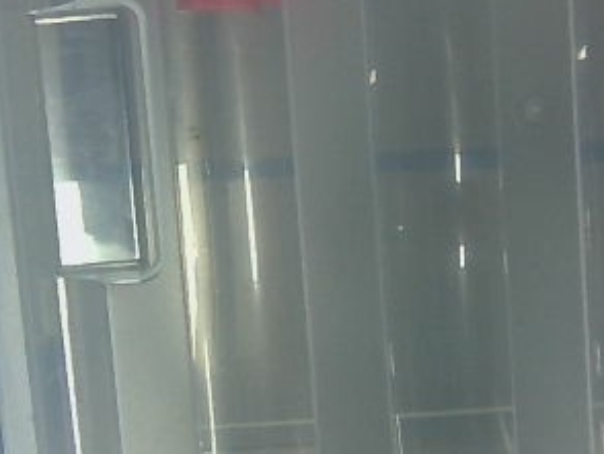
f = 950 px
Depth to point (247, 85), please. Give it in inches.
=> 17.5 in
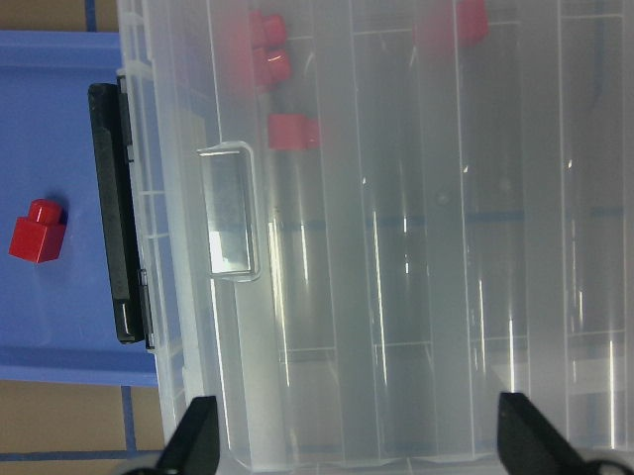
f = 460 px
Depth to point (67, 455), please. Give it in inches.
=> 19.1 in
